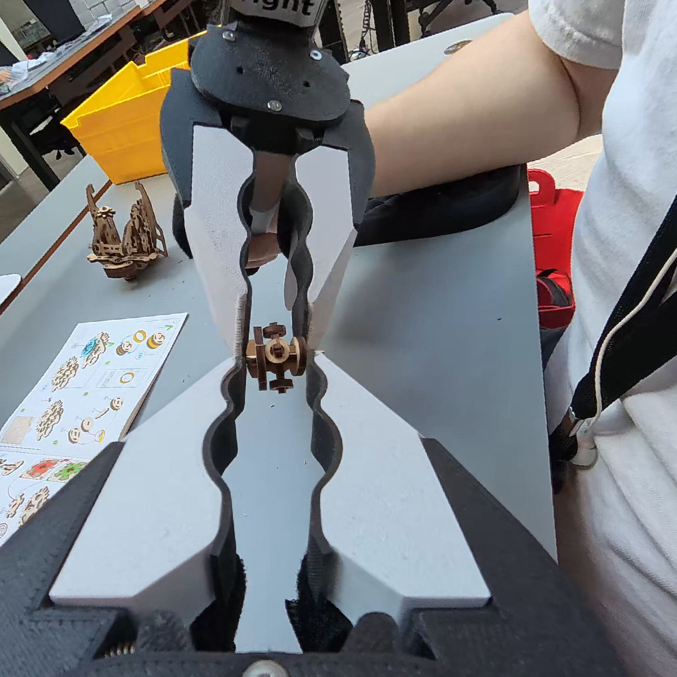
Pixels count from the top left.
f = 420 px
1. Is the surface at (228,9) more than 40 cm from where the picture was taken?
no
2. What's the distance between the grey table at (428,355) and the open instruction booklet at (82,399)? Round it.
I get 28 cm.
3. What distance separates the finished wooden ship model at (125,242) from the small wooden assembly at (274,356)? Round it.
My estimate is 34 cm.
4. Please report the distance between the lens and the open instruction booklet at (82,399). Round it.
Looks like 33 cm.
5. Which is nearer to us in this shot, the surface at (183,304) or the small wooden assembly at (274,356)?
Closer: the small wooden assembly at (274,356)
